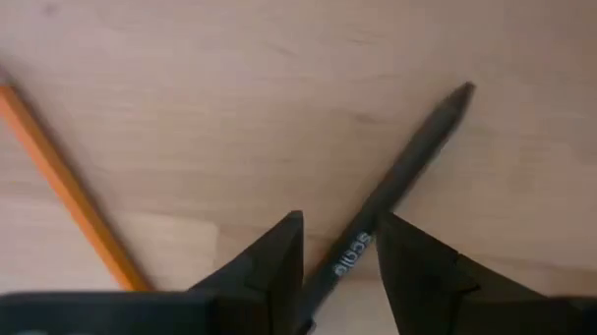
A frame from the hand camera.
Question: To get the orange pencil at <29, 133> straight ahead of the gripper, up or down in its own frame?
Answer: up

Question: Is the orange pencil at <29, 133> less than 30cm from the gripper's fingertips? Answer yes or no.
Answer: yes

